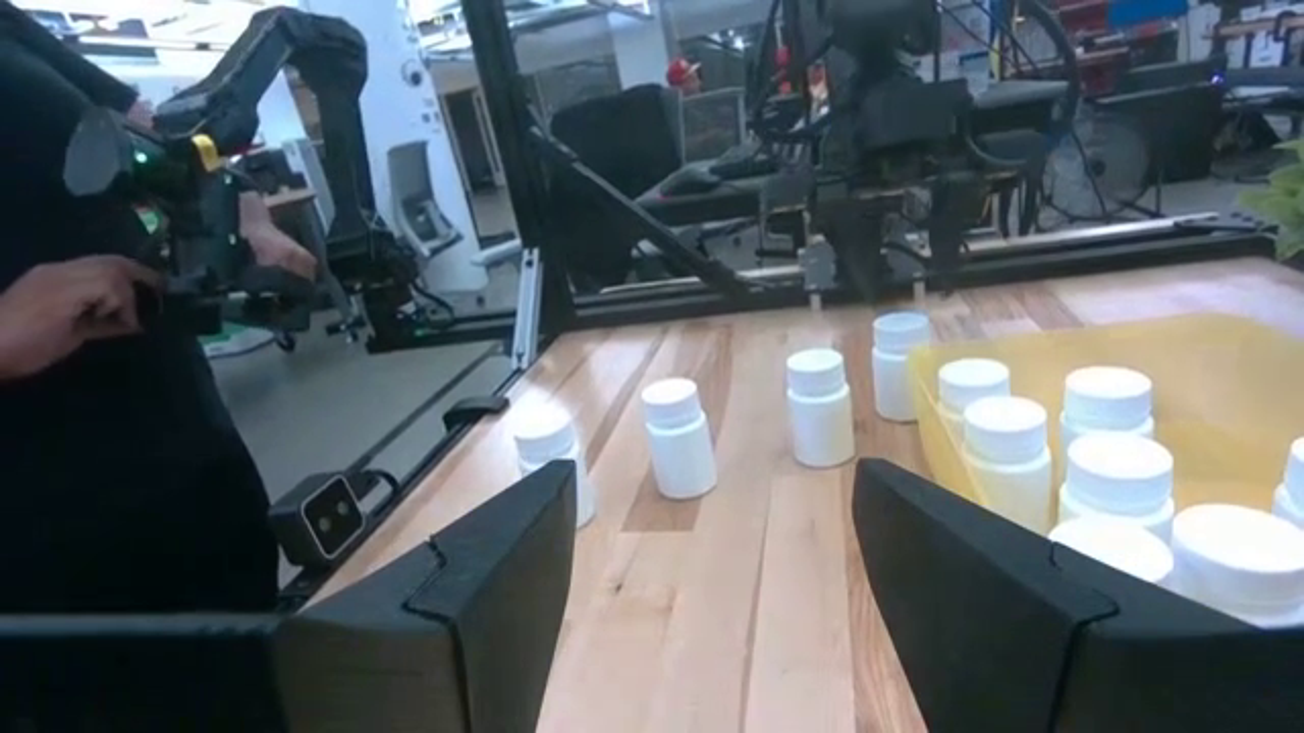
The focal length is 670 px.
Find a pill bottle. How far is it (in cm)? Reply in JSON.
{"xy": [1007, 455], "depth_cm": 31.1}
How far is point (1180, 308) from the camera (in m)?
0.554
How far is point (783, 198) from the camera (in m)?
0.454
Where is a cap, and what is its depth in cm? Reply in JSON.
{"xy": [673, 406], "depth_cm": 40.5}
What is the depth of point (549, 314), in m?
0.811
